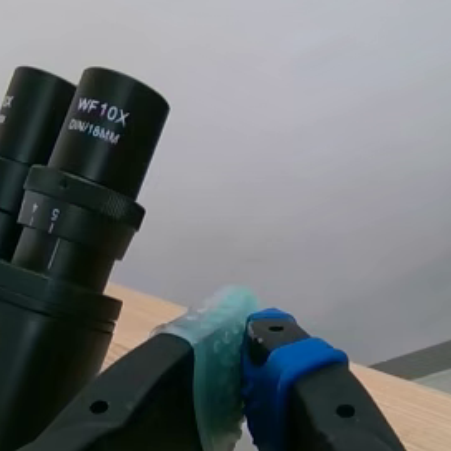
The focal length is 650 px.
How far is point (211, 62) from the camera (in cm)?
96.6
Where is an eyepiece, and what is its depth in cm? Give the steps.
Position in the image: (82, 214)
Edge pixels: (58, 277), (125, 76)
Apparent size = √((125 − 58)² + (277 − 76)²) = 212 px
True size ≈ 6.1 cm
Distance from the camera = focal length × true size ÷ apparent size = 650 × 6.1 ÷ 212 = 18.7 cm
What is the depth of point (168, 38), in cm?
93.7
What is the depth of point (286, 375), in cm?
10.1
